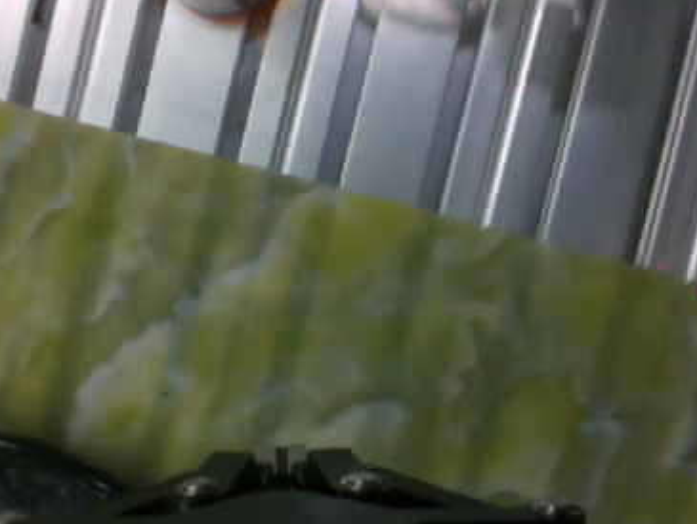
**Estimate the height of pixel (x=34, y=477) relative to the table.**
Its height is 1.6 centimeters.

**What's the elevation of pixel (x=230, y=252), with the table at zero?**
Its height is 0.0 centimeters.

